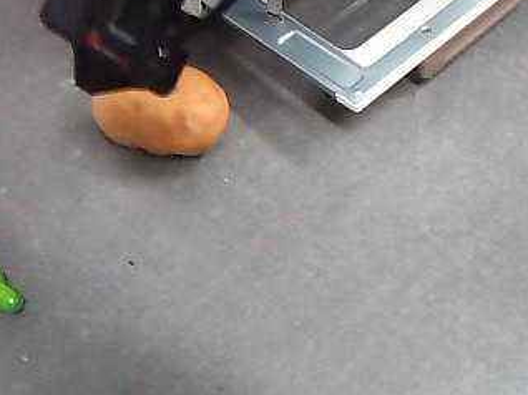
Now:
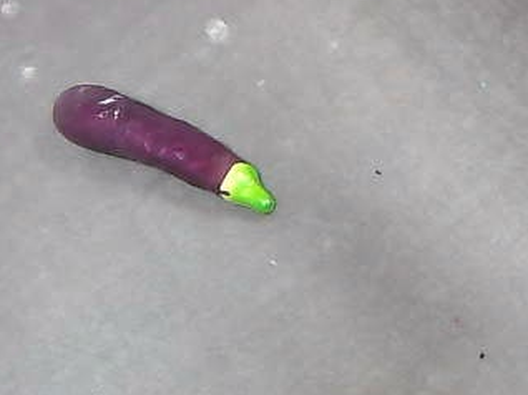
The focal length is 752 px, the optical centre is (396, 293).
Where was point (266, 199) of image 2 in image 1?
[14, 298]
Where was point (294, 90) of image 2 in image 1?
[40, 195]
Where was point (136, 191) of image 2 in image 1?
out of view
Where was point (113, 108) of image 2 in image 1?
out of view
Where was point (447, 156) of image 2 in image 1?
[198, 243]
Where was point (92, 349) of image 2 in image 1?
out of view
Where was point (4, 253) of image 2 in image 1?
out of view
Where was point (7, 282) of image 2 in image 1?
out of view
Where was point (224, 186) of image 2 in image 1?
out of view
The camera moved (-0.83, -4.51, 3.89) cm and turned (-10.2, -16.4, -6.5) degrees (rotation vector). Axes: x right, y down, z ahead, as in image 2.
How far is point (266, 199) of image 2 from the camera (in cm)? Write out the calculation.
Match in image 1: (14, 298)
Lens distortion: small
With the camera's turn undone = (14, 298) rotated by (10.2, 16.4, 6.5) degrees = (261, 139)
Parallax in y = 139 - 199 = -60 px
Pixels from centre = 139 - 293 = -154 px
Depth = (focal length * move down - pixels from centre * move ahead) / parallax = (752 * (-4.51) - (-154) * 3.89) / (-60) = (-3391.52 - (-599.06)) / (-60) = -2792.46 / (-60) = 46.5 cm
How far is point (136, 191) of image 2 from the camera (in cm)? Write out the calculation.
Match in image 1: out of view, so can't triangulate
Depth ~ 50.3 cm
